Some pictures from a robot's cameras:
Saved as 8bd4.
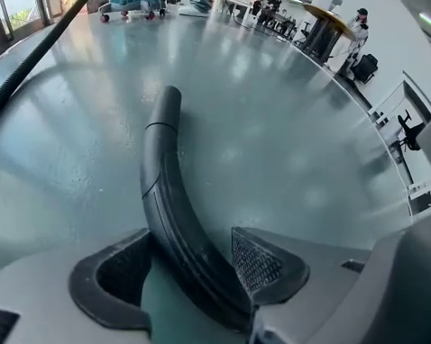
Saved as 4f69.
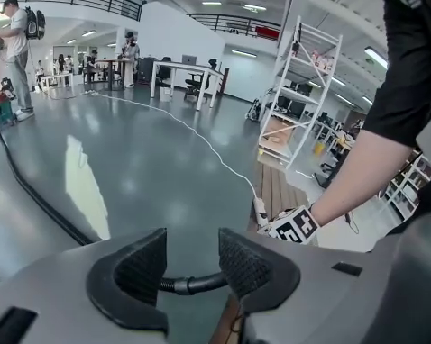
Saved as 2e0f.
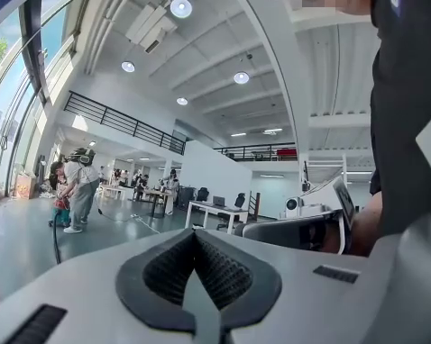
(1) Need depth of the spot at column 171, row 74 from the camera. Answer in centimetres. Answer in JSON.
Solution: {"value_cm": 540.9}
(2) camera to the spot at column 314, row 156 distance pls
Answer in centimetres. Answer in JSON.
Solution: {"value_cm": 365.7}
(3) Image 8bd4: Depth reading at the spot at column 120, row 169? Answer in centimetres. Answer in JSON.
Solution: {"value_cm": 14.7}
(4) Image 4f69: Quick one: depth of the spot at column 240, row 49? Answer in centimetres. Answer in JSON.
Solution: {"value_cm": 507.2}
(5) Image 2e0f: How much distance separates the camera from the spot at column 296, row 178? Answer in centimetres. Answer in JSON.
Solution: {"value_cm": 656.0}
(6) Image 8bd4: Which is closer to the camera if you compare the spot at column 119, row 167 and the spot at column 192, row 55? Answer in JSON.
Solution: {"value": "spot at column 119, row 167"}
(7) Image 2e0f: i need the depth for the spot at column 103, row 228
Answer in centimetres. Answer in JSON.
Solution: {"value_cm": 192.4}
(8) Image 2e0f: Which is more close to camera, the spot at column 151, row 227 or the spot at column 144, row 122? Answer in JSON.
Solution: {"value": "spot at column 151, row 227"}
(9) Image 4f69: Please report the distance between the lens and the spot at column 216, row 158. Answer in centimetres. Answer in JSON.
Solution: {"value_cm": 108.6}
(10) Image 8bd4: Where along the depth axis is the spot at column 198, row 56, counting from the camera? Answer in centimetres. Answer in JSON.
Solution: {"value_cm": 32.5}
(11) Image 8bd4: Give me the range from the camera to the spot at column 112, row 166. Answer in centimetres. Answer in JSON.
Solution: {"value_cm": 14.4}
